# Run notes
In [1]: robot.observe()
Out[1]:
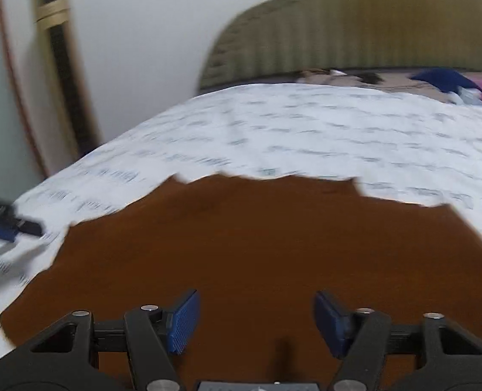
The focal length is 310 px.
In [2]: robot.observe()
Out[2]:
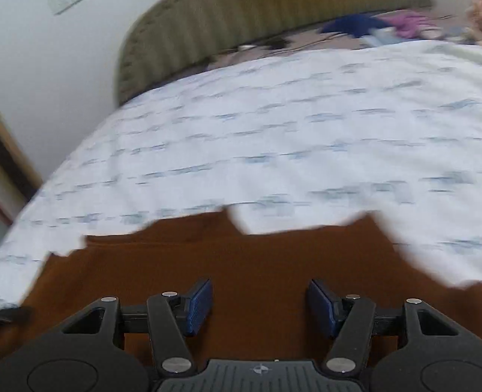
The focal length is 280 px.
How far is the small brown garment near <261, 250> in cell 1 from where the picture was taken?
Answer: Around 276 mm.
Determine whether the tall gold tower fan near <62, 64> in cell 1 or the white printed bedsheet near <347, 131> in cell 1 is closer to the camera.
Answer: I'd say the white printed bedsheet.
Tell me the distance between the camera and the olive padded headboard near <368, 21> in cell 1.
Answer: Looks like 1152 mm.
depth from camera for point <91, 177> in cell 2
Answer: Depth: 385 mm.
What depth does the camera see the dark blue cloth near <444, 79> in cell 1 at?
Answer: That's 934 mm.
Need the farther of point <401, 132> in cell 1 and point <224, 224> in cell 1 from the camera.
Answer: My answer is point <401, 132> in cell 1.
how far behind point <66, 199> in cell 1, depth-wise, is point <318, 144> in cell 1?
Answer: Point <318, 144> in cell 1 is 68 mm farther back.
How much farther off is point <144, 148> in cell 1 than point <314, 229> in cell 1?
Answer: by 209 mm
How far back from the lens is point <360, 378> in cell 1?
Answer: Maybe 57 mm.
